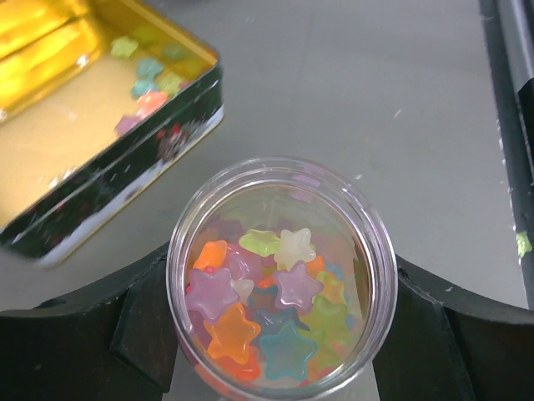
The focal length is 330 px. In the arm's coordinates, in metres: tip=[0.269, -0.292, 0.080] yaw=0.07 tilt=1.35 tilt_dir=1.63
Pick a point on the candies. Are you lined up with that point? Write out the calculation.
Candies: pixel (225, 329)
Spot straight below the gripper: (273, 243)
Error right in the image ≈ -0.018 m
Error up in the image ≈ -0.040 m
Image right, in the arm's axes = (cos(yaw), sin(yaw)) = (cos(0.07), sin(0.07)) = (0.998, 0.070)
Image up, in the arm's axes = (-sin(yaw), cos(yaw)) = (-0.070, 0.998)
Move = error right × image right + error up × image up = -0.018 × (0.998, 0.070) + (-0.040) × (-0.070, 0.998) = (-0.015, -0.041) m
Target = tip + move = (0.269, -0.292) + (-0.015, -0.041) = (0.254, -0.333) m
Length of the move = √((-0.015)² + (-0.041)²) = 0.044 m
Lined up (within 0.02 m)? 0.044 ≥ 0.02, so no
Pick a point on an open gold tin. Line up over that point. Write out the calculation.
Open gold tin: pixel (67, 142)
Spot straight below the gripper: (273, 243)
Error right in the image ≈ -0.147 m
Error up in the image ≈ 0.092 m
Image right, in the arm's axes = (cos(yaw), sin(yaw)) = (cos(0.07), sin(0.07)) = (0.998, 0.070)
Image up, in the arm's axes = (-sin(yaw), cos(yaw)) = (-0.070, 0.998)
Move = error right × image right + error up × image up = -0.147 × (0.998, 0.070) + 0.092 × (-0.070, 0.998) = (-0.153, 0.082) m
Target = tip + move = (0.269, -0.292) + (-0.153, 0.082) = (0.116, -0.210) m
Length of the move = √((-0.153)² + 0.082²) = 0.174 m
Lined up to begin with (within 0.02 m)? 0.174 ≥ 0.02, so no
